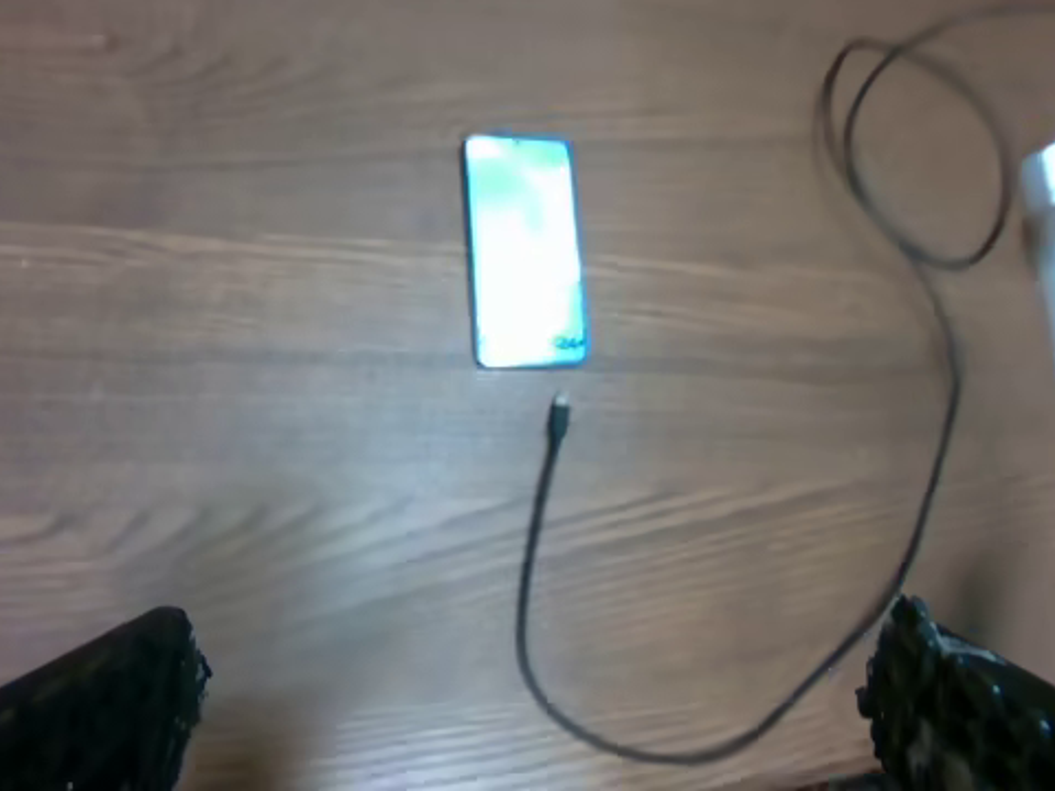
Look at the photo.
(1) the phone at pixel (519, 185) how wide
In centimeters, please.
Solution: 7.3 centimeters.
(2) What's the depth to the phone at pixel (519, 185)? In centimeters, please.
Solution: 47.5 centimeters.
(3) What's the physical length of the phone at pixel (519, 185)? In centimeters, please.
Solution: 15.5 centimeters.
